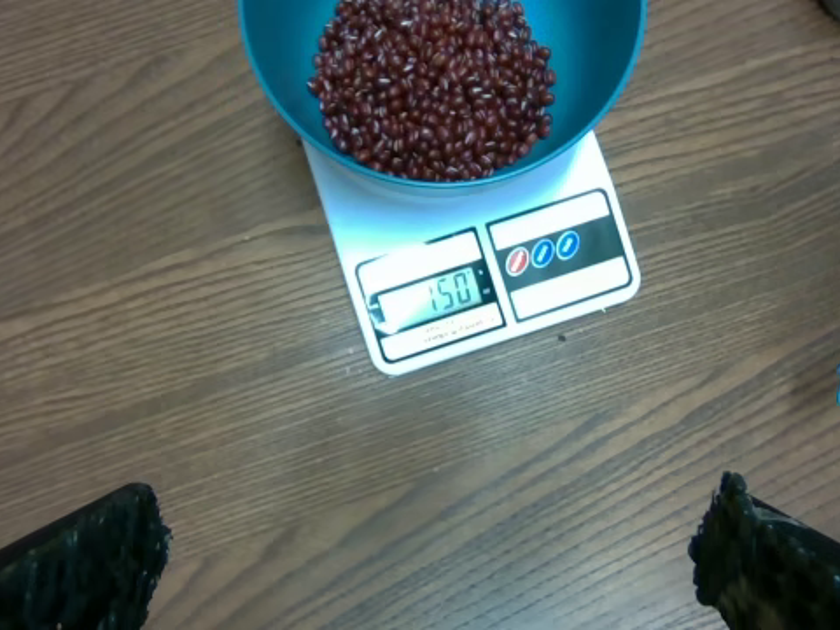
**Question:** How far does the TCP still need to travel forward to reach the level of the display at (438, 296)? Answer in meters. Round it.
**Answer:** That'd be 0.21 m.

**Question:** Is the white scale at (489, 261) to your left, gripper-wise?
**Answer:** nope

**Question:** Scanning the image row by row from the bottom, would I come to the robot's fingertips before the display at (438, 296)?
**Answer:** Yep.

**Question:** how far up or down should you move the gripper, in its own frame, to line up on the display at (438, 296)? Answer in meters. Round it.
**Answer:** The gripper should go 0.05 m down.

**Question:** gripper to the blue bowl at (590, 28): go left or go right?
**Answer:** Right, judging by the image.

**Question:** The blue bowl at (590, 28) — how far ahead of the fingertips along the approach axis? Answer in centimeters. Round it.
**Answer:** 23 cm forward.

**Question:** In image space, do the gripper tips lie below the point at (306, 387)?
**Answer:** Yep.

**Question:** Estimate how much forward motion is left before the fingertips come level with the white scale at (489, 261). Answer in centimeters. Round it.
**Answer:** Roughly 22 cm.

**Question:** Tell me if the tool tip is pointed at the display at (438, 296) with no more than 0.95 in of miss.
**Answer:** nope

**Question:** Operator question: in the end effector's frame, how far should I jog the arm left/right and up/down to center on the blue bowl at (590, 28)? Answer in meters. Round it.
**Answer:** Go 0.07 m right and 0.08 m up.

